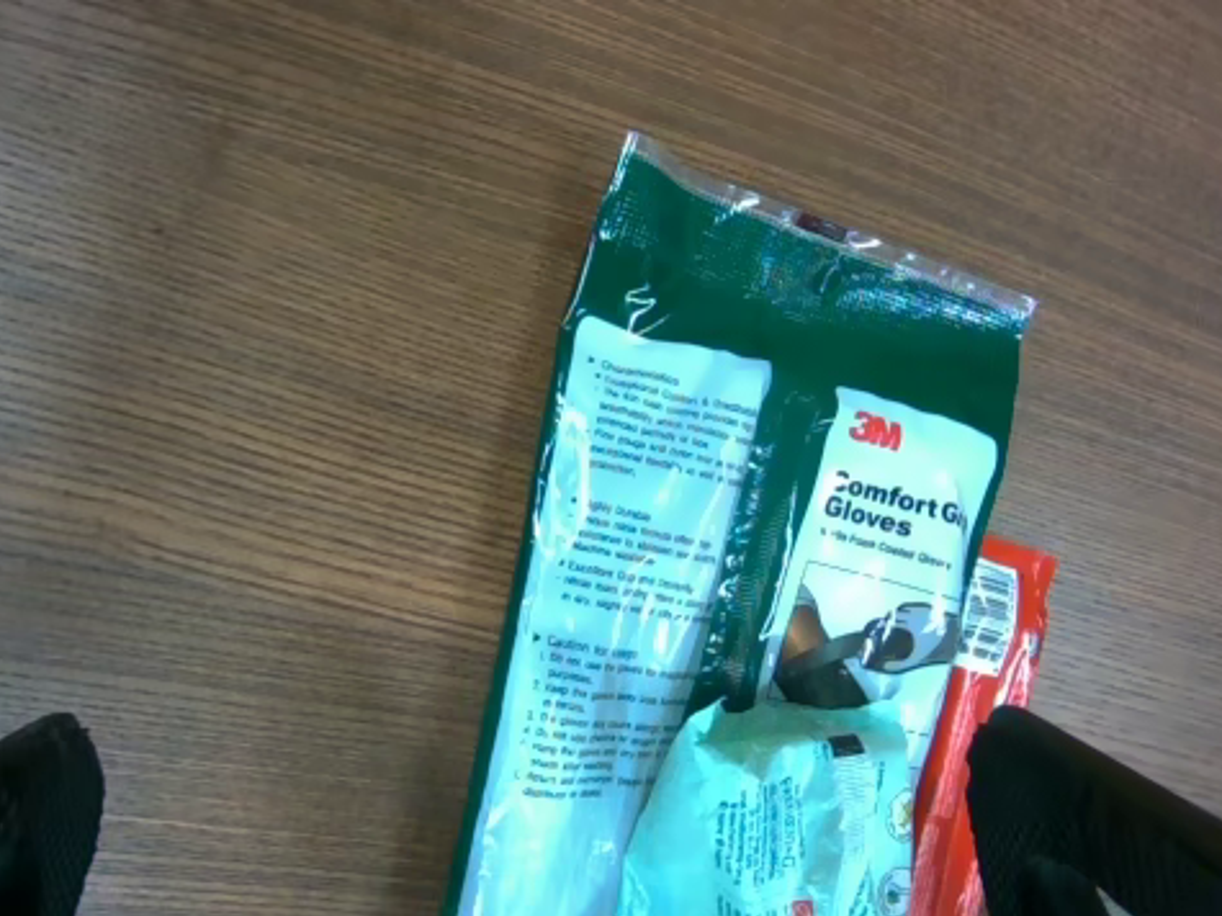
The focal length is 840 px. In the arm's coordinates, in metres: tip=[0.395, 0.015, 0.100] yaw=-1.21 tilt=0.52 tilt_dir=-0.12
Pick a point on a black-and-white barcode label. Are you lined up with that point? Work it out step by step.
Black-and-white barcode label: at (994, 582)
Spot straight below the gripper: (413, 604)
Error right in the picture ≈ 0.165 m
Error up in the picture ≈ 0.002 m
Picture right, in the arm's axes = (cos(yaw), sin(yaw)) = (cos(-1.21), sin(-1.21)) = (0.353, -0.936)
Picture up, in the arm's axes = (-sin(yaw), cos(yaw)) = (0.936, 0.353)
Move = error right * picture right + error up * picture up = 0.165 * (0.353, -0.936) + 0.002 * (0.936, 0.353) = (0.060, -0.154) m
New position = tip + move = (0.395, 0.015) + (0.060, -0.154) = (0.455, -0.139) m
Distance to move = sqrt(0.060^2 + (-0.154)^2) = 0.165 m
Lined up (within 0.02 m)? 0.165 >= 0.02, so no
